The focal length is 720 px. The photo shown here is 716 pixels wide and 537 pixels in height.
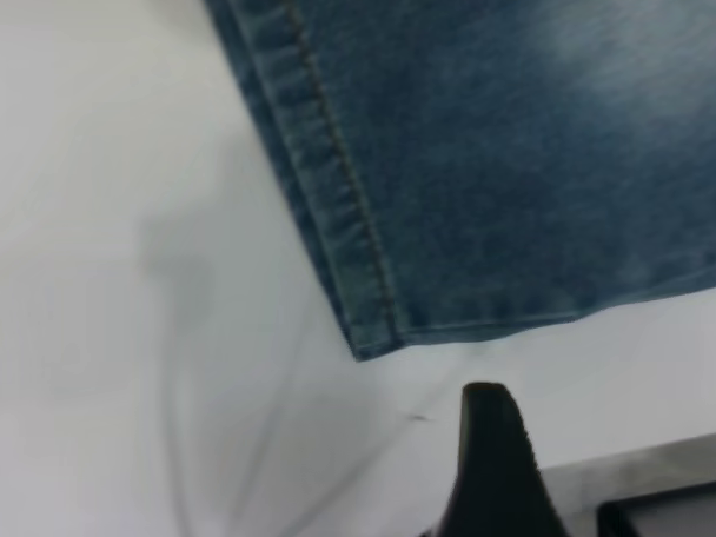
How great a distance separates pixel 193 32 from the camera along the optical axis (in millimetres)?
231

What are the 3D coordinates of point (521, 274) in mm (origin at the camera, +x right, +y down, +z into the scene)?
(58, 2, 257)

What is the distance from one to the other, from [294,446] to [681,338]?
0.513 ft

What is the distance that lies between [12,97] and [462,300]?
16.3cm

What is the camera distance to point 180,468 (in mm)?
278

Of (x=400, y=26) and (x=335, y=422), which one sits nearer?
(x=400, y=26)

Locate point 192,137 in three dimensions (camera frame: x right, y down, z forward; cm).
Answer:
(-5.5, -4.4, 24.1)

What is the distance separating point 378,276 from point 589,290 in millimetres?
77

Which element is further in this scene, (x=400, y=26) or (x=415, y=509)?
(x=415, y=509)

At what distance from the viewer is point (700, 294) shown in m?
0.278

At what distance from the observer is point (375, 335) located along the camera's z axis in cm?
26.0

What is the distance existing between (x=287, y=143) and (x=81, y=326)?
0.323 feet

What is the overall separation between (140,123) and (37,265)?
0.061m

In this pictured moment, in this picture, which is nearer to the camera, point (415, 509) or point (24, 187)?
point (24, 187)

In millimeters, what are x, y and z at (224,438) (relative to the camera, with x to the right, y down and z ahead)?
(-51, 65, 276)

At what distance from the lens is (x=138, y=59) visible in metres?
0.232

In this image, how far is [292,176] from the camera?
9.59 inches

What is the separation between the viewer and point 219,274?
25.6 centimetres

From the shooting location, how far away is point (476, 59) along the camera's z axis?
0.233m

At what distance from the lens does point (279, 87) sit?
233 mm

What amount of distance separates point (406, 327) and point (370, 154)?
2.53 inches
